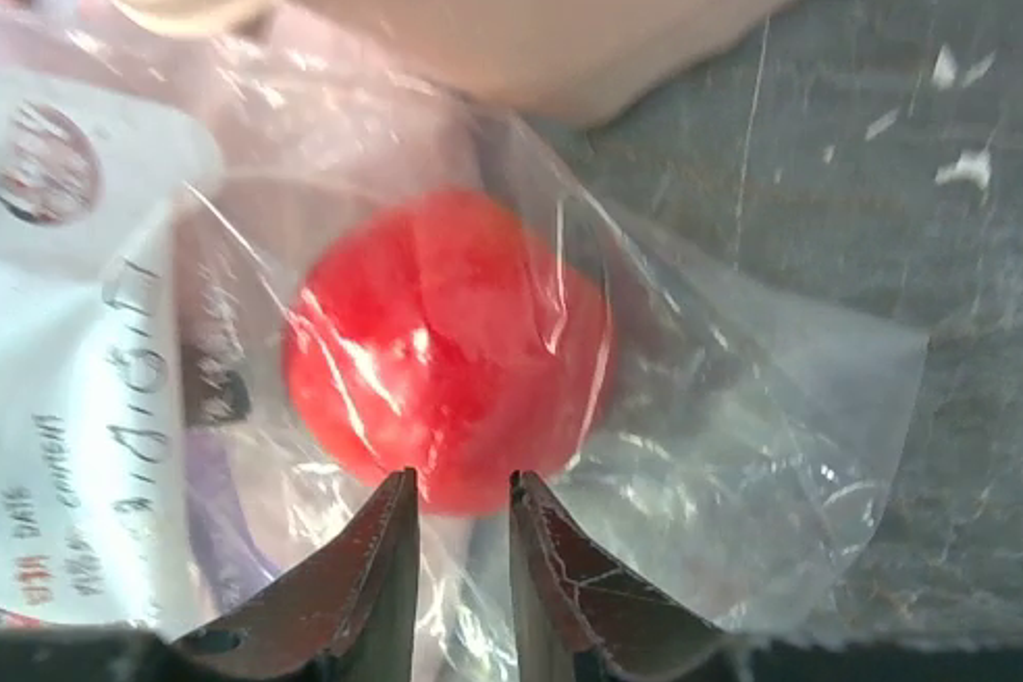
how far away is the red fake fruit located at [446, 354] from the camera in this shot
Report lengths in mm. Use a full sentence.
Relative to the camera, the red fake fruit located at [446, 354] sits at a depth of 167 millimetres.
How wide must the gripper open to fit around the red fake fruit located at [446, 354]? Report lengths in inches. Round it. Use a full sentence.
The width across the red fake fruit located at [446, 354] works out to 3 inches.
